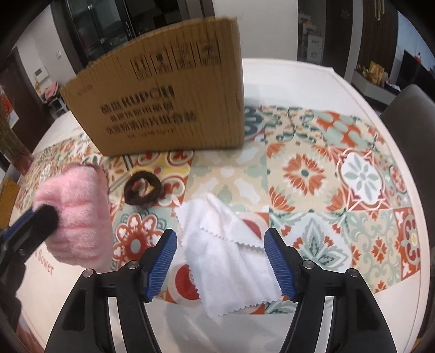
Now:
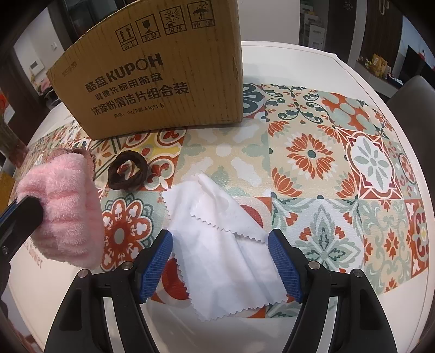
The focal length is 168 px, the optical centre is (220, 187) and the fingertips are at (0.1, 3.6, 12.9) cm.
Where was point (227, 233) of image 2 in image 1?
[231, 242]
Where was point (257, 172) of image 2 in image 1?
[256, 190]
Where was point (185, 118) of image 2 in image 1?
[193, 142]
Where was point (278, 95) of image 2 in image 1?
[276, 118]
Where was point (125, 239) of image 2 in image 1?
[141, 249]
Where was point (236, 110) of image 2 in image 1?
[238, 135]
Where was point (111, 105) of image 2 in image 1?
[124, 127]
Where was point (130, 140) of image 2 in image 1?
[141, 159]
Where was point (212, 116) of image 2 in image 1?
[217, 141]
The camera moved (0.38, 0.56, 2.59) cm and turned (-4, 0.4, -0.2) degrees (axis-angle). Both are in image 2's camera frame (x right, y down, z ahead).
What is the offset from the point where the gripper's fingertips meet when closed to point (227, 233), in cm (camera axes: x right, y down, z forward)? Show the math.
In image 1: (231, 242)
Lens distortion: small
With the camera's turn undone = (231, 242) rotated by (4, -0.4, 0.2) degrees = (229, 229)
Parallax in y = 229 − 233 = -4 px, too small to triangulate
Depth by eye ≈ 12.3 cm
Right of the camera ≈ 0.6 cm
Down from the camera ≈ 3.5 cm
From the fingertips = (right, down, depth) − fingertips = (0.6, 3.5, 12.3) − (0.1, 3.6, 12.9) = (0.5, -0.1, -0.6) cm
Between the fingers? yes
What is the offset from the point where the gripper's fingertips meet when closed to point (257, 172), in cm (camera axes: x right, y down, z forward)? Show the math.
In image 1: (256, 190)
Lens distortion: small
With the camera's turn undone = (256, 190) rotated by (4, -0.4, 0.2) degrees = (255, 178)
Parallax in y = 178 − 172 = 6 px, too small to triangulate
Depth by eye ≈ 15.0 cm
Right of the camera = (x − centre x) × depth ÷ focal length = (257 − 220) × 15.0 ÷ 168 = 3.3 cm
Down from the camera = (y − centre y) × depth ÷ focal length = (172 − 187) × 15.0 ÷ 168 = -1.3 cm
From the fingertips = (right, down, depth) − fingertips = (3.3, -1.3, 15.0) − (0.1, 3.6, 12.9) = (3.2, -4.9, 2.1) cm
Between the fingers? no
